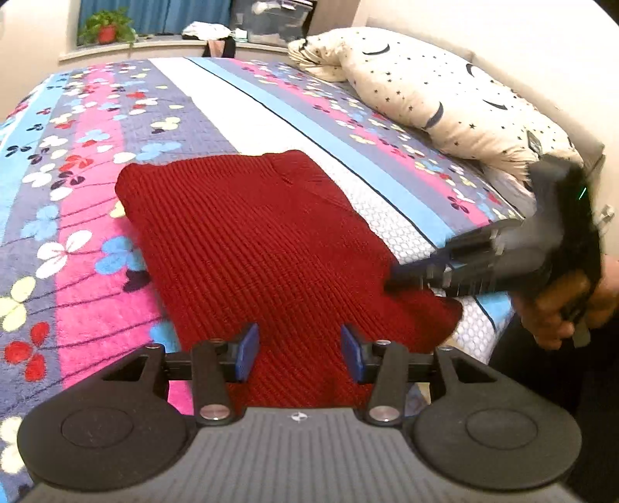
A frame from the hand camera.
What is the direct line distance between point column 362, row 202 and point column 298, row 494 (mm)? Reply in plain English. Straight-line distance, point column 362, row 202 to point column 298, row 494: 482 millimetres.
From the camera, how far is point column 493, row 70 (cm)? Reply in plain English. Point column 493, row 70 has a depth from the camera of 110.7 centimetres.
